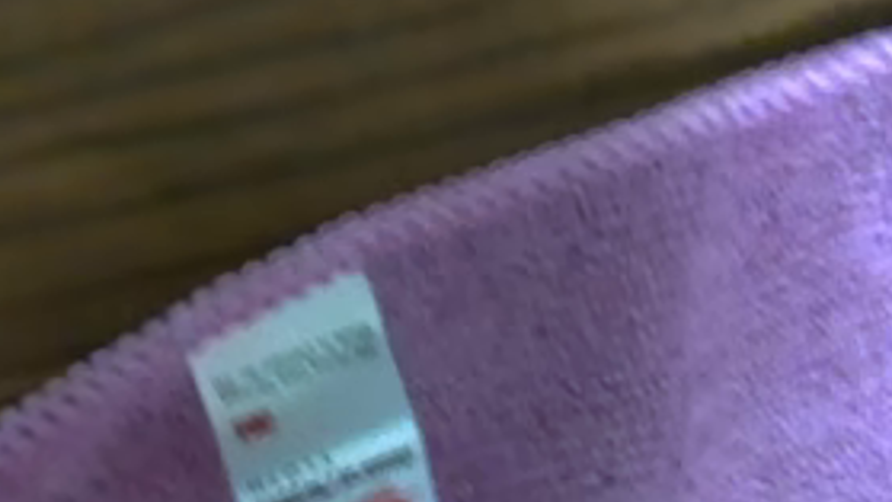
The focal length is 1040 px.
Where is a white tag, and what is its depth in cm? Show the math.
Location: (298, 375)
Edge pixels: (232, 479), (421, 432)
Size in the image = √((421 − 232)² + (479 − 432)²) = 195 px
True size ≈ 2.0 cm
Distance from the camera = focal length × true size ÷ size in the image = 1040 × 2.0 ÷ 195 = 10.7 cm
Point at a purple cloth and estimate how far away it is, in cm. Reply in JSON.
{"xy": [874, 340], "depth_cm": 11.5}
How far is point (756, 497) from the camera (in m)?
0.115
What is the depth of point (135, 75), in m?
0.109
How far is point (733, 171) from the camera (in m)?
0.111
